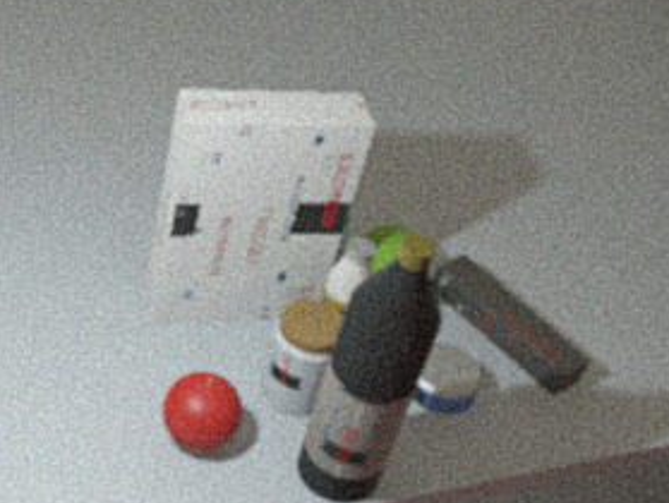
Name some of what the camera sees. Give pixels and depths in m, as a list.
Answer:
- can (449,382): 1.453 m
- box (509,324): 1.544 m
- bottle (372,377): 1.216 m

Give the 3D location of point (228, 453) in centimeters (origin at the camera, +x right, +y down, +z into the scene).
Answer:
(-10.8, 20.7, 134.9)

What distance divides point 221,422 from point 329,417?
0.111 meters

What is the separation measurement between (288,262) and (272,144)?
0.168 metres

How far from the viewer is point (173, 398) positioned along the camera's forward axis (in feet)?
4.284

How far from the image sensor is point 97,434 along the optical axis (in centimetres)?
132.8

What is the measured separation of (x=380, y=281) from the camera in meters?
1.189

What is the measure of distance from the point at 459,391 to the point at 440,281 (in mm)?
196

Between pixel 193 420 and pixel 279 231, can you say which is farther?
pixel 279 231

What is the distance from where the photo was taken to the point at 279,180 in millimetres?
1376

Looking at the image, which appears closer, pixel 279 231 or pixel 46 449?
pixel 46 449

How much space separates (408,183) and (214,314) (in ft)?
1.326

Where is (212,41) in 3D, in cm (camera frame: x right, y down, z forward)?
(-17.5, -29.8, 192.1)

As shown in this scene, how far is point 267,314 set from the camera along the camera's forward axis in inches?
59.36

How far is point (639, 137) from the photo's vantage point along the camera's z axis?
1.990 metres

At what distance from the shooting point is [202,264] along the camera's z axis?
1426 mm

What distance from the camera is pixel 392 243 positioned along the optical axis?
1551mm

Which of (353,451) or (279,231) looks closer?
(353,451)
